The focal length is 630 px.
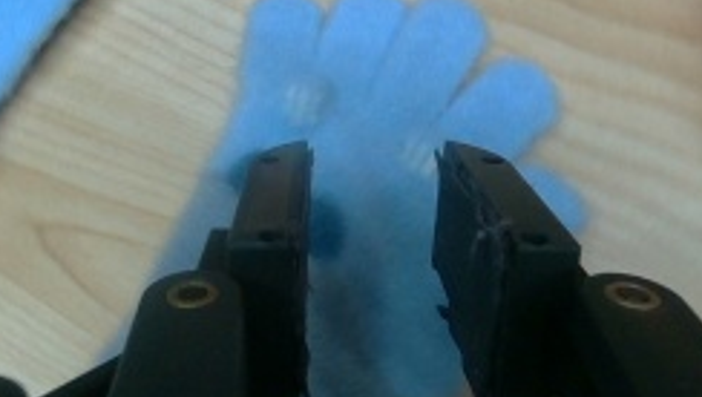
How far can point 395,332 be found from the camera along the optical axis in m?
0.133

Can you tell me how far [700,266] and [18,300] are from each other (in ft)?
0.493

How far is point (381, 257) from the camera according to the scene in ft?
0.452

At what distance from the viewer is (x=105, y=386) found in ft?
0.216

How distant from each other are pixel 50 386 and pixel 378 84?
3.86 inches

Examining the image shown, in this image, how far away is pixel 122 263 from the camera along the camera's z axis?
13.8cm

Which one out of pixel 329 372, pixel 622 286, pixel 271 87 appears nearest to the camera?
pixel 622 286

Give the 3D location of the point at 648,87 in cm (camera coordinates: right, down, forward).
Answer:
(7.3, -2.7, 15.7)

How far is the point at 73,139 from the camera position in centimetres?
14.7

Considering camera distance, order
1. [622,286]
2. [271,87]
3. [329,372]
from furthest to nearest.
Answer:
[271,87] → [329,372] → [622,286]

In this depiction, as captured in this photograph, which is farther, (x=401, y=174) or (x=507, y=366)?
(x=401, y=174)

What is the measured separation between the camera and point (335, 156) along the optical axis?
14.4 cm

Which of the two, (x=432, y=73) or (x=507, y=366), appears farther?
(x=432, y=73)

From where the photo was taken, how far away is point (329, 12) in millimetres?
159

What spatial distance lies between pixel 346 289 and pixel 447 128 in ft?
0.146

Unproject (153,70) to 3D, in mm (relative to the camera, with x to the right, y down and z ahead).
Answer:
(-50, -32, 154)

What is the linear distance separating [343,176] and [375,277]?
0.94 inches

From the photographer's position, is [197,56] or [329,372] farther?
[197,56]

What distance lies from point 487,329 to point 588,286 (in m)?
0.013

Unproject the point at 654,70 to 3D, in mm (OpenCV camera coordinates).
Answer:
(75, -32, 159)

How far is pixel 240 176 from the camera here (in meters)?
0.145

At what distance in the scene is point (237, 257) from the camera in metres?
0.074
